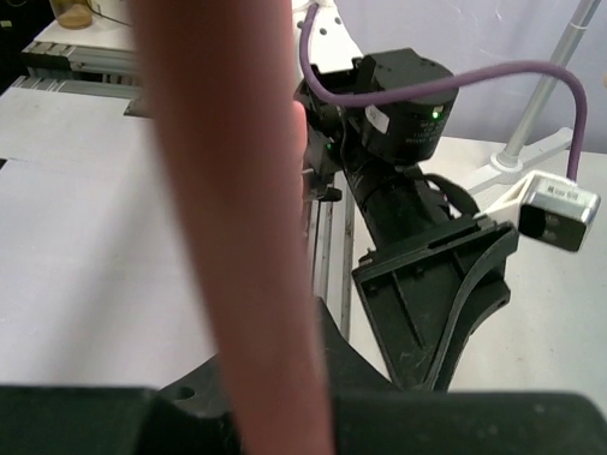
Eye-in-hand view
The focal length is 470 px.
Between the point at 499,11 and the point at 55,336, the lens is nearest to the point at 55,336.
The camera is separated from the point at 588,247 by 0.671 m.
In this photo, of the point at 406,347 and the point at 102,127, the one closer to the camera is the point at 406,347.
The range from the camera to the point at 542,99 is 0.671 m.
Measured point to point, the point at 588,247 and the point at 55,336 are 0.719 m apart.
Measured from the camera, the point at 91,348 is 0.525 m away.
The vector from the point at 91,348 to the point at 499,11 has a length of 0.743 m.
